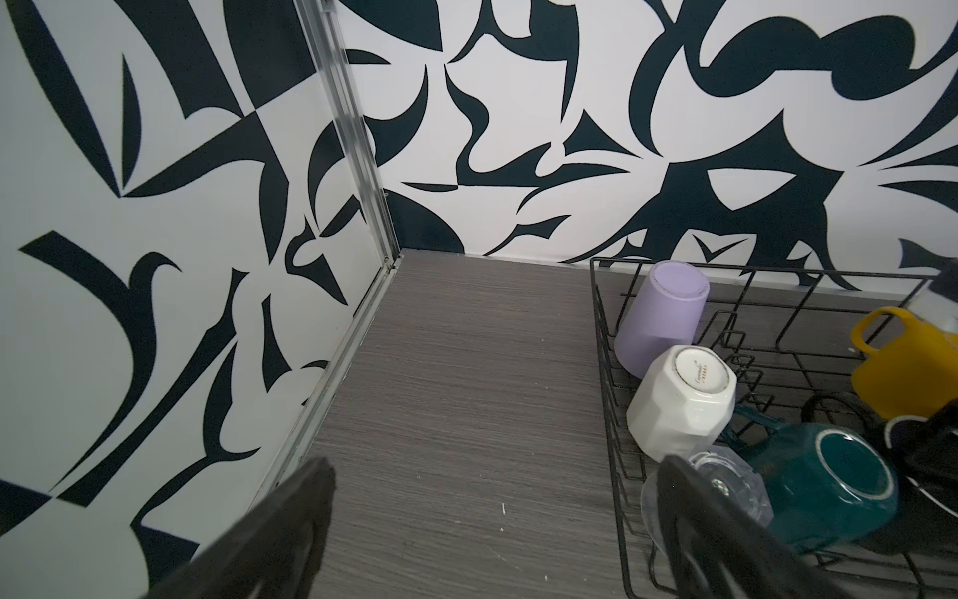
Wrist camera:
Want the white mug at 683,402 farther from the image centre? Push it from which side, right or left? left
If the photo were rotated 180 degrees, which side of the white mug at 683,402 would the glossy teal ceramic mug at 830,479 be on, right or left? left
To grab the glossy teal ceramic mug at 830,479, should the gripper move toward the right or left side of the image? right
